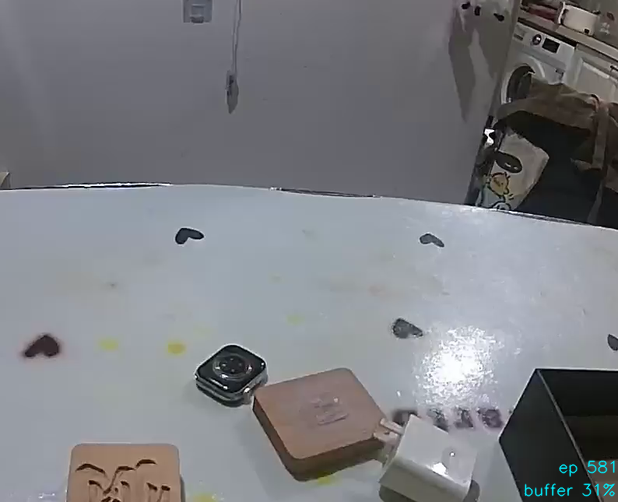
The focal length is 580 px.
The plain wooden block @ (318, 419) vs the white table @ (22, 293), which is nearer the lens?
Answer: The plain wooden block.
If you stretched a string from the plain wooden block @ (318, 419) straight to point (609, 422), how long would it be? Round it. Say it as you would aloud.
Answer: Twenty-four centimetres.
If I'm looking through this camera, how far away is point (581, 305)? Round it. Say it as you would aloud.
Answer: Fifty-eight centimetres.
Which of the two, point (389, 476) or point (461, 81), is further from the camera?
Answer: Point (461, 81).
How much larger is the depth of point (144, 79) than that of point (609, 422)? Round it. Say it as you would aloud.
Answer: Seventy-four centimetres.
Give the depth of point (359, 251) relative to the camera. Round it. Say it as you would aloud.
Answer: Fifty-nine centimetres.
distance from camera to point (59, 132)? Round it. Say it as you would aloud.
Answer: One hundred sixteen centimetres.
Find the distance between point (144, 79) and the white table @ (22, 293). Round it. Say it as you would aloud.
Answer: Eighty-one centimetres.
